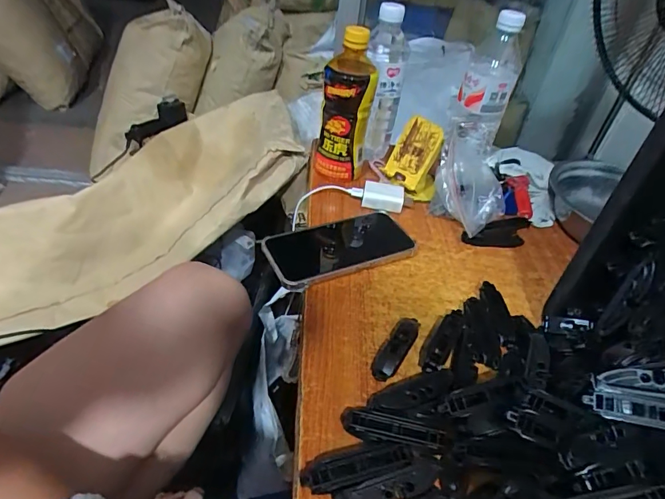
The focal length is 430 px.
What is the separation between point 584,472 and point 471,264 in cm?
26.4

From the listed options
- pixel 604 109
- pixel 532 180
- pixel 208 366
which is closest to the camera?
pixel 208 366

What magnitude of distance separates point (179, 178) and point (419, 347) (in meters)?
0.586

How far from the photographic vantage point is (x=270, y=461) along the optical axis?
2.425ft

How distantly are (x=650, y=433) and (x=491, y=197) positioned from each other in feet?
0.971

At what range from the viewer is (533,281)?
0.500 meters

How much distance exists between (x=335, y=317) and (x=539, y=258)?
11.07 inches

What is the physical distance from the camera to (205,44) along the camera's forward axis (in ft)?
4.362

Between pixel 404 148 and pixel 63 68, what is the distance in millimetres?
2008

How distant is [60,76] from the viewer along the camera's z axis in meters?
1.959

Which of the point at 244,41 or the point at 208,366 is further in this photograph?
the point at 244,41

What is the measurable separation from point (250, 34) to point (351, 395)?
1.214 meters

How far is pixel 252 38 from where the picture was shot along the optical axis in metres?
1.255

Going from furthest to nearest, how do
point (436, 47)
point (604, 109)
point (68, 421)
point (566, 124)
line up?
point (566, 124) → point (604, 109) → point (436, 47) → point (68, 421)

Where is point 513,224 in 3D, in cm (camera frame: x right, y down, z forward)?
(23.5, -3.2, 56.4)

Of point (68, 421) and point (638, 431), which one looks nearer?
point (638, 431)

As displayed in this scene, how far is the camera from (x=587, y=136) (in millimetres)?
1400

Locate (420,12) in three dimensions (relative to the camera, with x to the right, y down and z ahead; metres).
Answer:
(0.311, -0.838, 1.536)

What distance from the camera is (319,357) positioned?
39.0 centimetres

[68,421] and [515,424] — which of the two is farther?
[68,421]

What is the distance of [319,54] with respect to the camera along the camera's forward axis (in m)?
1.329

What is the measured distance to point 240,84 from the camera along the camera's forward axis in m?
1.356

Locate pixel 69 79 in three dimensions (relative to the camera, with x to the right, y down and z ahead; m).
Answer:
(-1.204, -0.780, 1.987)
